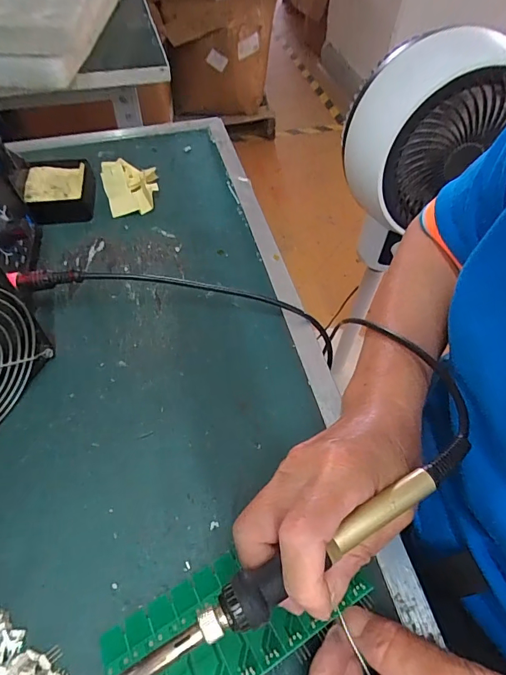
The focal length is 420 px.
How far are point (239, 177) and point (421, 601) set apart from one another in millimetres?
412

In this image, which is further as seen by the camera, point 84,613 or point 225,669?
point 84,613

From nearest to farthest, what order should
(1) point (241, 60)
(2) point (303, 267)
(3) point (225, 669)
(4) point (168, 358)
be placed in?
(3) point (225, 669)
(4) point (168, 358)
(2) point (303, 267)
(1) point (241, 60)

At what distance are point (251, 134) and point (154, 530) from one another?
187.0 cm

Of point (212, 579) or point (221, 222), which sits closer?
point (212, 579)

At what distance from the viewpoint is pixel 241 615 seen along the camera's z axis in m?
0.18

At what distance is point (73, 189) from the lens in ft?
1.38

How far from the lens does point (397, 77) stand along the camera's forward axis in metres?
0.53

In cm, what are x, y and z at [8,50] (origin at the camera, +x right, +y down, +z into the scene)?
(-30.5, -35.7, 52.3)

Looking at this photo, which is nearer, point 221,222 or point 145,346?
point 145,346

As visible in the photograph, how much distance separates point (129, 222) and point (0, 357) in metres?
0.20

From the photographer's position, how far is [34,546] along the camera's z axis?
0.837 feet

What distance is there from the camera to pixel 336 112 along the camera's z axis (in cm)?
212.6

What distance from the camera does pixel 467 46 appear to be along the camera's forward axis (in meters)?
0.51

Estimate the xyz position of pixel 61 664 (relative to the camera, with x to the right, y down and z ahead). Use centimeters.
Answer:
(-10.1, 17.3, 22.3)

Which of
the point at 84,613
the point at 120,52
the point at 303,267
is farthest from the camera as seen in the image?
the point at 303,267

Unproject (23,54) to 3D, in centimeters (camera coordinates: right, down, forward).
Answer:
(-28.8, -35.5, 52.7)

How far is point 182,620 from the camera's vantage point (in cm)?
23.2

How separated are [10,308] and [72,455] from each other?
0.11 m

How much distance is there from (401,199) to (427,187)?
3.5cm

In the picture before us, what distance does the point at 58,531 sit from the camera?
26.0cm

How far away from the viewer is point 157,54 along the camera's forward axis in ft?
2.11

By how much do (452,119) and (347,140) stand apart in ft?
0.46
